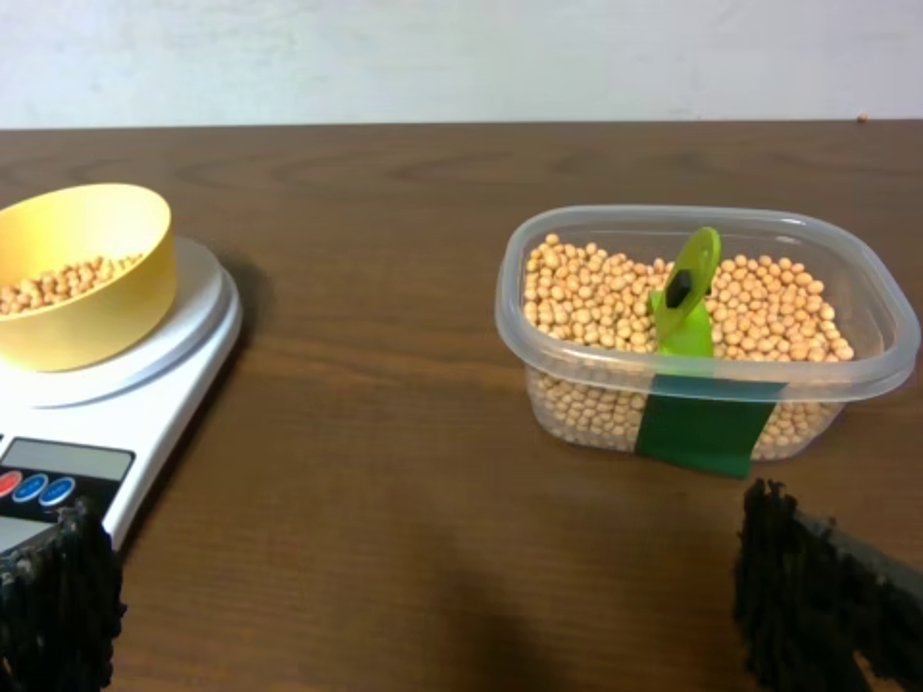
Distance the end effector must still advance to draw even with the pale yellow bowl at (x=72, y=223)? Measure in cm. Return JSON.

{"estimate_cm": 27.4}

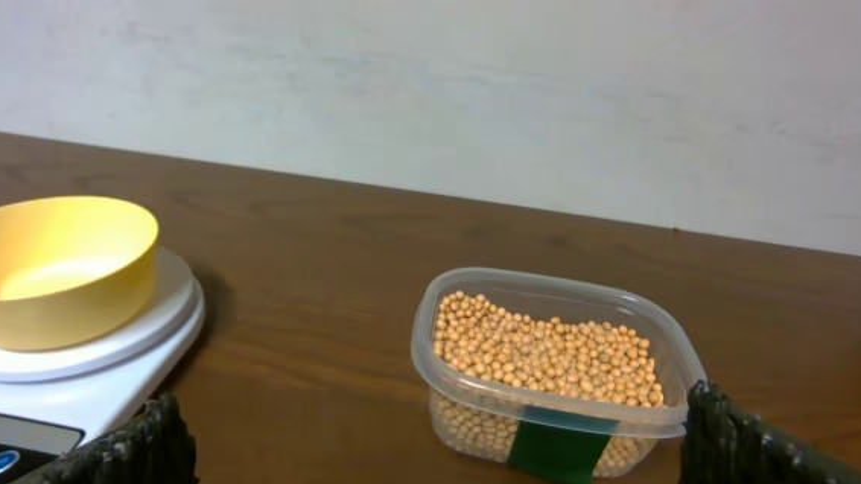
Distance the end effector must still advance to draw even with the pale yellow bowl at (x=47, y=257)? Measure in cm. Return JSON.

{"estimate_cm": 22.7}

